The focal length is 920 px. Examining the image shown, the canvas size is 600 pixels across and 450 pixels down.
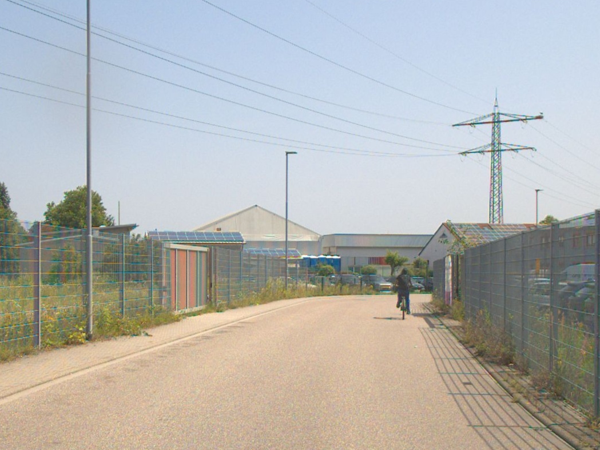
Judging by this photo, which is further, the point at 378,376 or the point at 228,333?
the point at 228,333

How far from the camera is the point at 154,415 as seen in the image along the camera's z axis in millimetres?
9322

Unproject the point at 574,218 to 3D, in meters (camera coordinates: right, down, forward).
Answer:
(3.19, -0.07, 11.00)

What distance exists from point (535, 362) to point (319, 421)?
5573 millimetres

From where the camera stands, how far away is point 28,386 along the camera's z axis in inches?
433

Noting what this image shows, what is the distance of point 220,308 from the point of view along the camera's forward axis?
30818 millimetres

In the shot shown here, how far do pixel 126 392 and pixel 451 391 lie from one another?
13.6 feet

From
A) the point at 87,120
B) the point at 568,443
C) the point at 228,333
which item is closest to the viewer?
the point at 568,443

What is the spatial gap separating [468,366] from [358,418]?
20.0 ft

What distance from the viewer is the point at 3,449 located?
7407 millimetres

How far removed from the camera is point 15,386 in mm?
10922

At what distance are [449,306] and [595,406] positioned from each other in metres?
24.9

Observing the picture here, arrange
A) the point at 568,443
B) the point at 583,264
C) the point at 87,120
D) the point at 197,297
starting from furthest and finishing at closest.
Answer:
the point at 197,297 > the point at 87,120 > the point at 583,264 > the point at 568,443

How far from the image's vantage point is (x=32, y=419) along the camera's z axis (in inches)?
349

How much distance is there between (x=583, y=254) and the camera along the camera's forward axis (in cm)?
1061

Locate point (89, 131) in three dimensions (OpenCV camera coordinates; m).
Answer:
(-4.05, -1.72, 17.65)

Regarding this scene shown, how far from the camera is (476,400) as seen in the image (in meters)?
11.2

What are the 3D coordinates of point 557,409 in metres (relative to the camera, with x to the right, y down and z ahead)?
(2.84, 1.94, 10.33)

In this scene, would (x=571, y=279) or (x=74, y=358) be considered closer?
(x=571, y=279)

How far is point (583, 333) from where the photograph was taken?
34.6 ft

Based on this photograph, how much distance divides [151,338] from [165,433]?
33.8 feet

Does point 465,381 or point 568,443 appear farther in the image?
point 465,381

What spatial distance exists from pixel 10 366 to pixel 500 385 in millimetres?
6910
